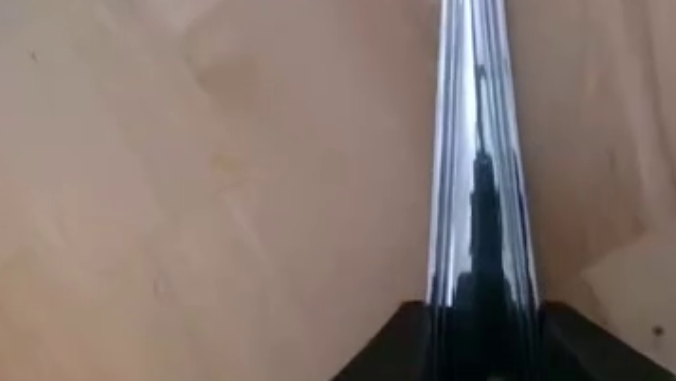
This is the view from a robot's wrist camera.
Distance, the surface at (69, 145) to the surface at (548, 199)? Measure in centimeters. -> 8.8 cm
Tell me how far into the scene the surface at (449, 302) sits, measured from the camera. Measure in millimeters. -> 97 mm
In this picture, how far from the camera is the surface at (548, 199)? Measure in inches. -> 3.7 in
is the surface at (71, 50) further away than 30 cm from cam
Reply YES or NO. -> NO
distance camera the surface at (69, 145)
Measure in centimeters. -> 12.3 cm
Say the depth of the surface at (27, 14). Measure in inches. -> 5.0 in
